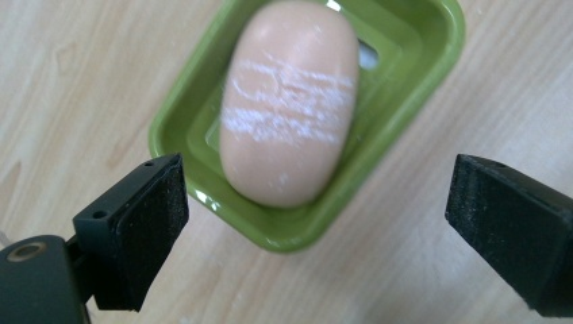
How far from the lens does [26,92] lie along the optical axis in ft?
0.576

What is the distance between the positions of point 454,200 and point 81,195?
0.199 m

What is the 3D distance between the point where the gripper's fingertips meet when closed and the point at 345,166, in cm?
1.9

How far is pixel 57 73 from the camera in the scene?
0.171 meters

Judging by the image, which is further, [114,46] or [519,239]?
[114,46]

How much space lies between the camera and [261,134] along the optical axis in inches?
4.70

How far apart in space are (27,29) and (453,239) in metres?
0.266

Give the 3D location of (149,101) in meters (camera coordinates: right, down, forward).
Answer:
(-0.078, -0.034, 0.166)

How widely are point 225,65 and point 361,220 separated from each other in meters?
0.105

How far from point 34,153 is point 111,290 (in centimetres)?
16.8

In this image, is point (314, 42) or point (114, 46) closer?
point (314, 42)

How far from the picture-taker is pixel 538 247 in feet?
0.216

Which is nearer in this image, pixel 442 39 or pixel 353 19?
pixel 442 39

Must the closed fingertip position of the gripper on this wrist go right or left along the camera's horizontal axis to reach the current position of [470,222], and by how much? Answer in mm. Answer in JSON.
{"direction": "right", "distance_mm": 46}

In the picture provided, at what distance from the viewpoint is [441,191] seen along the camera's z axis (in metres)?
0.149

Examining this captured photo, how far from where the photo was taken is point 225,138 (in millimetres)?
127

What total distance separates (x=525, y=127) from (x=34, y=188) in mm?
278

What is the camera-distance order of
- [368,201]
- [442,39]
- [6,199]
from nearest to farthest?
[442,39] → [368,201] → [6,199]

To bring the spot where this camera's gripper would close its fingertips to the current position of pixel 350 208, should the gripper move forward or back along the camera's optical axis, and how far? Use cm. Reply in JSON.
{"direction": "forward", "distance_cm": 4.5}

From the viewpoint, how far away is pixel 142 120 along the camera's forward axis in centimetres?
16.7

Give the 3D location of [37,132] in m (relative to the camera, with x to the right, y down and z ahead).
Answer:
(-0.152, -0.018, 0.178)

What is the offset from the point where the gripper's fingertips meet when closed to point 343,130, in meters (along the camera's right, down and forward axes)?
(0.014, -0.015, 0.009)

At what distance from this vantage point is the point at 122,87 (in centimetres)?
16.7

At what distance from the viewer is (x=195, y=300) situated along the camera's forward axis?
0.176 metres

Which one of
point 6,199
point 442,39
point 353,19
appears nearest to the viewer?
point 442,39

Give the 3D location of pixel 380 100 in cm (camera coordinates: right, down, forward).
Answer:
(4.2, -2.8, 13.1)

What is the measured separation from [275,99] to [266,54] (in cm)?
1.8
